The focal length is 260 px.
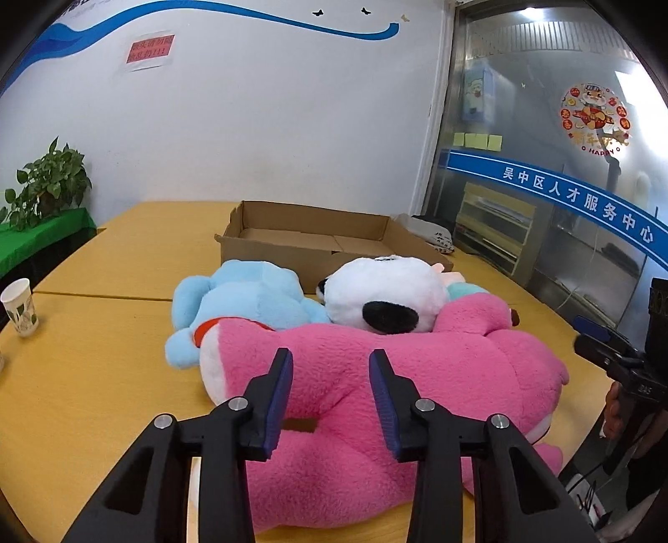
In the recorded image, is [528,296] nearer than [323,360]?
No

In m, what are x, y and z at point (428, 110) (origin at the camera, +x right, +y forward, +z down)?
(0.501, 1.009, -0.897)

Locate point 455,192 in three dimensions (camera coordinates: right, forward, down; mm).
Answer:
(628, 1112, -469)

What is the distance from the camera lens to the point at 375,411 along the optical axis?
0.150 m

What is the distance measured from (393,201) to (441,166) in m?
0.337

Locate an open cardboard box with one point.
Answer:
(309, 242)

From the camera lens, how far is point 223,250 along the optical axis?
0.362 meters

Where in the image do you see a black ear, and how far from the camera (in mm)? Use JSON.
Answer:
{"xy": [390, 317], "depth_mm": 236}

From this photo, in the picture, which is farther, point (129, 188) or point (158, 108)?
point (129, 188)

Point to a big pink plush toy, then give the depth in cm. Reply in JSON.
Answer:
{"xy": [439, 368], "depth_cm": 17.2}

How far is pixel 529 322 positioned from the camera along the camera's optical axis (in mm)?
508

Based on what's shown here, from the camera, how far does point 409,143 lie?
1081mm

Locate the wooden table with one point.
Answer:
(105, 376)

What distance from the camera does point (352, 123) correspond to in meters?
0.979

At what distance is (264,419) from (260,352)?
8.9 cm

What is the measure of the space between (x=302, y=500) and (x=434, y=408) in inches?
3.83

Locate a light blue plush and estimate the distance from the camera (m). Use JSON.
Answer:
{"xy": [251, 305], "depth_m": 0.221}

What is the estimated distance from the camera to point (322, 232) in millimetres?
735

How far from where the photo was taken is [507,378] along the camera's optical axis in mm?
175

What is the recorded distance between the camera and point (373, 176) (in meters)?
1.127

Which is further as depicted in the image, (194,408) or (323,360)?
(194,408)

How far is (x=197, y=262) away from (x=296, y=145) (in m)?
0.756
